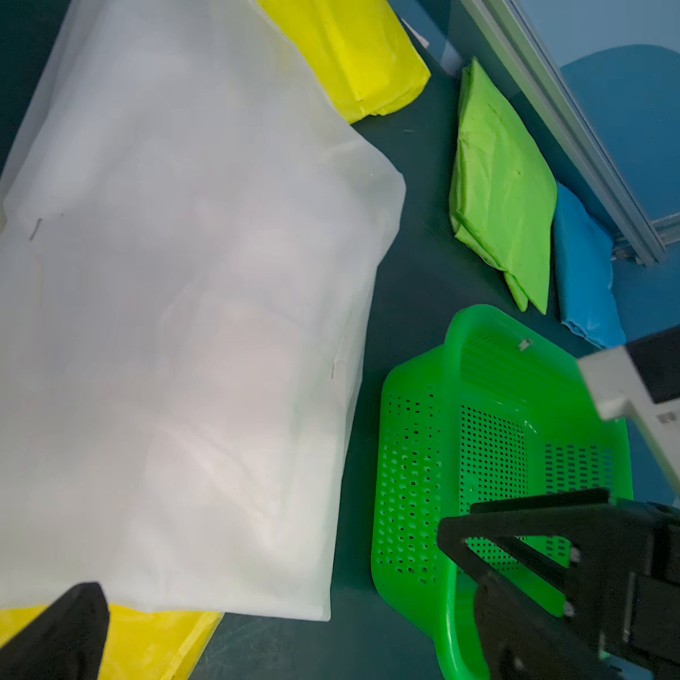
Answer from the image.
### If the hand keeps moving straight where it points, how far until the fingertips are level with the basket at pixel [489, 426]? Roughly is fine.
roughly 29 cm

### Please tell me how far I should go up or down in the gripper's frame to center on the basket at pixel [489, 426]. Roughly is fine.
18 cm down

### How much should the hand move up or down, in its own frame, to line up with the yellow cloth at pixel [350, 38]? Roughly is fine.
17 cm up

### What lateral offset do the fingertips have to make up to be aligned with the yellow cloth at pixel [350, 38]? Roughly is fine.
5 cm to the right

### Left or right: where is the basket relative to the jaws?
right

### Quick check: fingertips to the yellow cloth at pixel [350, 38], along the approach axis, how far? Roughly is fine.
roughly 35 cm

